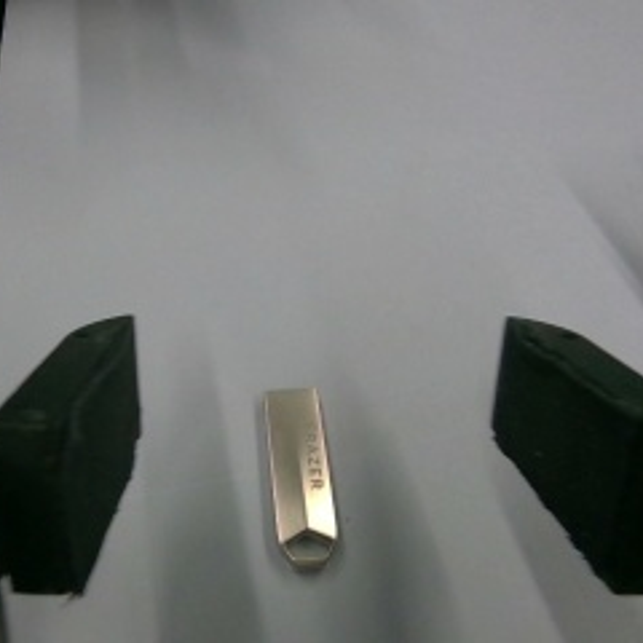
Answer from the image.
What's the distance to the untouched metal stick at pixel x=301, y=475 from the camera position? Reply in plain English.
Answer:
In camera coordinates, the untouched metal stick at pixel x=301, y=475 has a depth of 123 millimetres.
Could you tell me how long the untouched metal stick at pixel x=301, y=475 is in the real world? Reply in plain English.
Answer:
The true length of the untouched metal stick at pixel x=301, y=475, not its pixel size, is 39 millimetres.
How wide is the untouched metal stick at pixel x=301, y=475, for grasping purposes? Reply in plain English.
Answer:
Measured across, the untouched metal stick at pixel x=301, y=475 comes to 12 millimetres.
